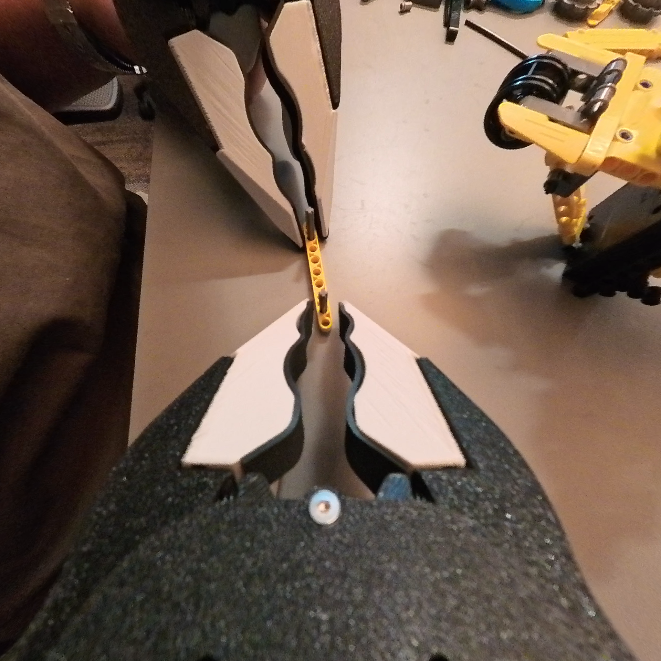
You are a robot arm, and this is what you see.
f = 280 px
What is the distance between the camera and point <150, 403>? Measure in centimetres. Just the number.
14.9
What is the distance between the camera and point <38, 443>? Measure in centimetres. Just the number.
14.4
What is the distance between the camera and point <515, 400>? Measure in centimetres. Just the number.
15.4
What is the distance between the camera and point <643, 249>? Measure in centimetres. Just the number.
13.4
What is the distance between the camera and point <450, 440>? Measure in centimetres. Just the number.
6.9
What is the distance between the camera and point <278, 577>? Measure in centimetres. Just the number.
4.3
